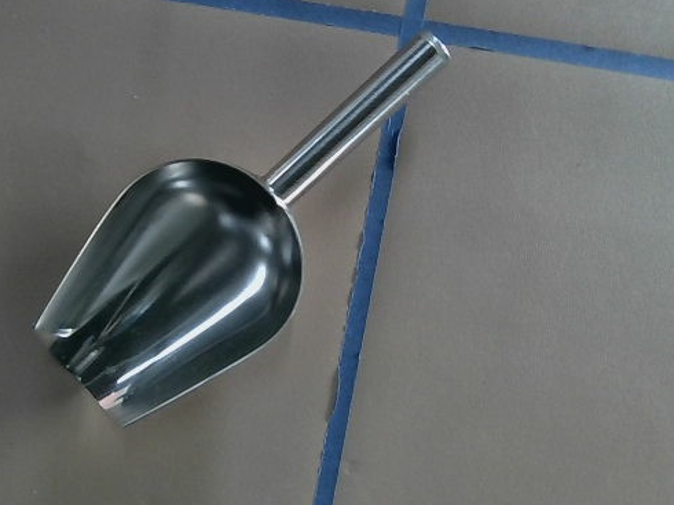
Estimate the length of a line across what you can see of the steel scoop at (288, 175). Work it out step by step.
Physical size ≈ 23.4 cm
Endpoints: (80, 378), (432, 36)
Apparent size = √((432 − 80)² + (378 − 36)²) = 491 px
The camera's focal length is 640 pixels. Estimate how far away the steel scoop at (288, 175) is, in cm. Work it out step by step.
Depth = focal length × physical size / apparent size = 640 × 23.4 / 491 = 30.5 cm
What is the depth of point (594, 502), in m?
0.331
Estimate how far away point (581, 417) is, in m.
0.329
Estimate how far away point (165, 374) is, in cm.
31.5
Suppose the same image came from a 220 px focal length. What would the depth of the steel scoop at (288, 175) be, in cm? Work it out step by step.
Depth = focal length × physical size / apparent size = 220 × 23.4 / 491 = 10.5 cm
